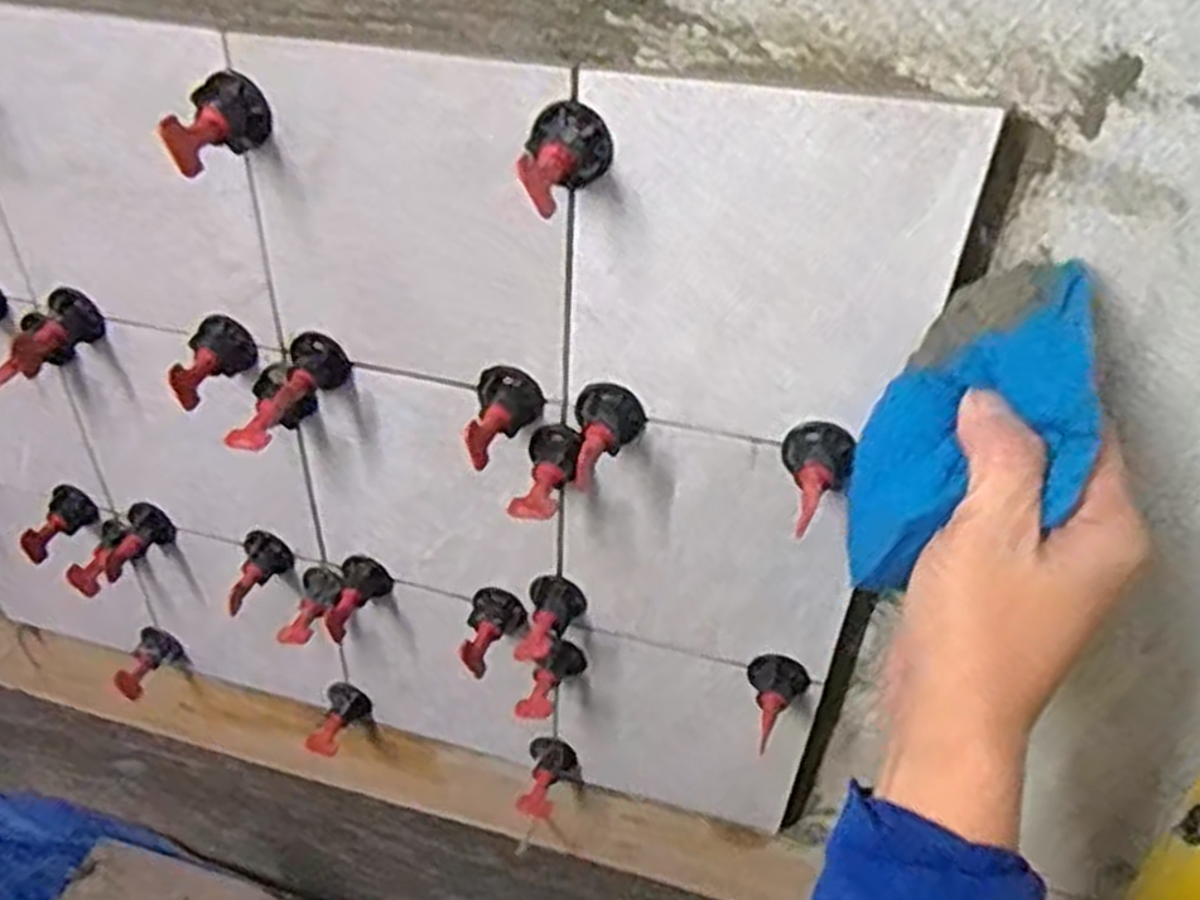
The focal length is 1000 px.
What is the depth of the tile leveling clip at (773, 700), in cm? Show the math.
Edges: (766, 653), (766, 751)
Physical size ~ 5.2 cm
Apparent size = 751 - 653 = 98 px
Depth = focal length * physical size / apparent size = 1000 * 5.2 / 98 = 53.1 cm
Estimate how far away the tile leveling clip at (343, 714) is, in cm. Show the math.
Edges: (353, 684), (321, 756)
Physical size ~ 5.4 cm
Apparent size = sqrt((353 - 321)**2 + (756 - 684)**2) = 79 px
Depth = focal length * physical size / apparent size = 1000 * 5.4 / 79 = 68.4 cm
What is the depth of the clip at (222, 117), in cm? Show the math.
Edges: (164, 147), (265, 96)
Physical size ~ 4.6 cm
Apparent size = sqrt((265 - 164)**2 + (147 - 96)**2) = 113 px
Depth = focal length * physical size / apparent size = 1000 * 4.6 / 113 = 40.7 cm
